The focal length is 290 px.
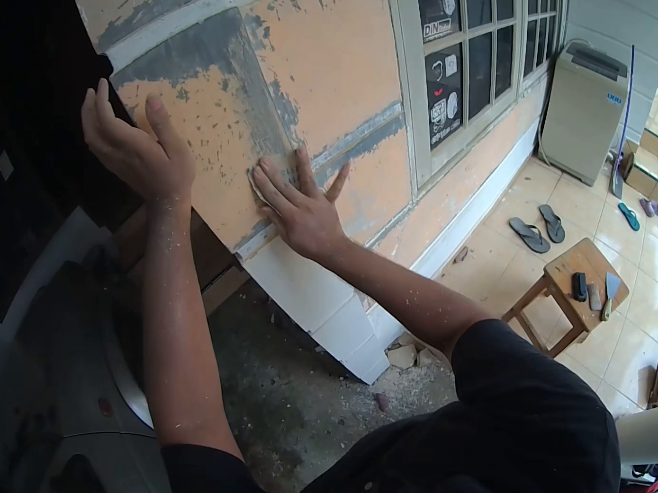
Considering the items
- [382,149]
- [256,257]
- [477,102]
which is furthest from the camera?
[477,102]

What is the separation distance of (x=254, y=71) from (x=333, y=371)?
5.010 feet

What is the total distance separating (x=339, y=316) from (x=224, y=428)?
521 millimetres

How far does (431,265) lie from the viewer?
126.0 cm

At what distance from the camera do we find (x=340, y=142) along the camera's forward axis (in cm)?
54.6

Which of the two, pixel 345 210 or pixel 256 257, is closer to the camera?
pixel 256 257

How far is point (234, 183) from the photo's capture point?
365 mm

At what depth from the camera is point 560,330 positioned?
3.475ft

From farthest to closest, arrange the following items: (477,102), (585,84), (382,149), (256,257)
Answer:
(585,84) > (477,102) > (382,149) > (256,257)

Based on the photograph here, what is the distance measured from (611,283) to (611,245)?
934 millimetres

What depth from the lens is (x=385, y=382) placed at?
142.1cm

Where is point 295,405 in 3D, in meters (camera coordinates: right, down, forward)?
(-0.211, 0.882, 1.439)

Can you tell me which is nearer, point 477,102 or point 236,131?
point 236,131

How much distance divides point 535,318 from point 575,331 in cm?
33.8

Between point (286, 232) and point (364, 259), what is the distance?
0.12 metres

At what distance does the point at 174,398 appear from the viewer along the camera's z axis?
248mm

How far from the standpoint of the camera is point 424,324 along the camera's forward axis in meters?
0.40

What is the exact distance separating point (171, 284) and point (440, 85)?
77.5 centimetres

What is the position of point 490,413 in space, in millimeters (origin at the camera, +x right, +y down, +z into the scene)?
(147, 163, 211)

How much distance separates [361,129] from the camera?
1.858ft

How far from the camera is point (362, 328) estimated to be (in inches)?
35.90

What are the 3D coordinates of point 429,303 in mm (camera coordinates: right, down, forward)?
(143, 83, 395)

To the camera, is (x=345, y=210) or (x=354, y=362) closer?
(x=345, y=210)
